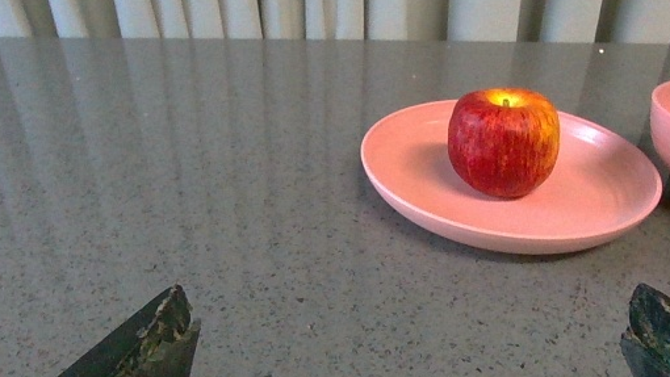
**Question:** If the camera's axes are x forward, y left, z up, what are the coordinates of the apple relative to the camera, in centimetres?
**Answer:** (31.1, -8.9, 3.0)

